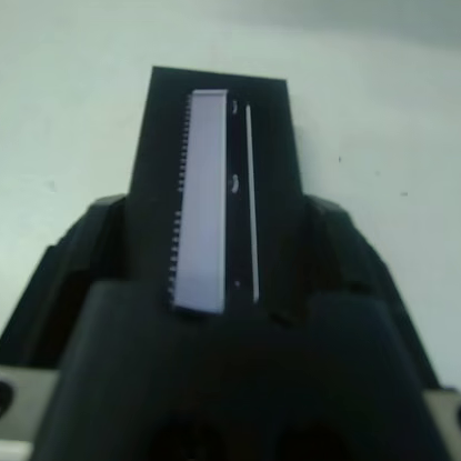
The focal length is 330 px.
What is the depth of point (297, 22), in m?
0.164
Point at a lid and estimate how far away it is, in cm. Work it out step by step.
Location: (216, 184)
Edges: (129, 191), (303, 195)
Size in pixels = √((303 - 129)² + (195 - 191)²) = 174 px
True size ≈ 5.2 cm
Depth = focal length × true size / size in pixels = 330 × 5.2 / 174 = 9.9 cm
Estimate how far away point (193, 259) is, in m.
0.088
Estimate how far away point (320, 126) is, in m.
0.145
